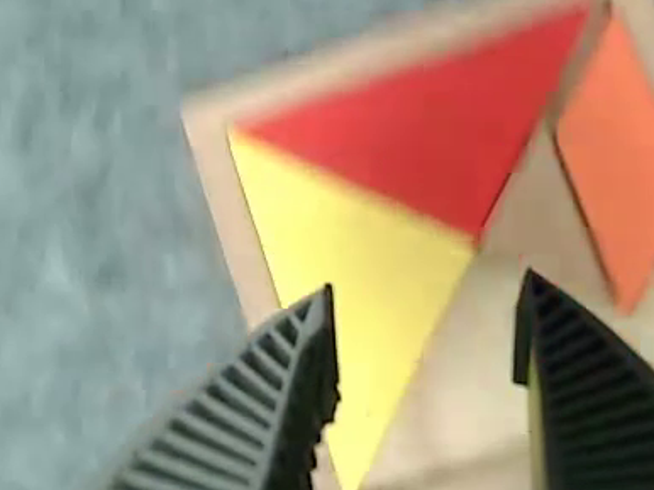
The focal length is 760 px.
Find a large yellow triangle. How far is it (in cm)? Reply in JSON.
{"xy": [395, 263], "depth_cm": 18.2}
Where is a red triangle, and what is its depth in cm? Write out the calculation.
Location: (432, 136)
Edge pixels: (415, 67), (476, 236)
Size in the image = √((476 − 415)² + (236 − 67)²) = 180 px
Real size ≈ 4.4 cm
Depth = focal length × real size / size in the image = 760 × 4.4 / 180 = 18.6 cm
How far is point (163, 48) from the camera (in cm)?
20.3
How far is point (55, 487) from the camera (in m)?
0.193
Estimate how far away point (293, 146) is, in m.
0.189
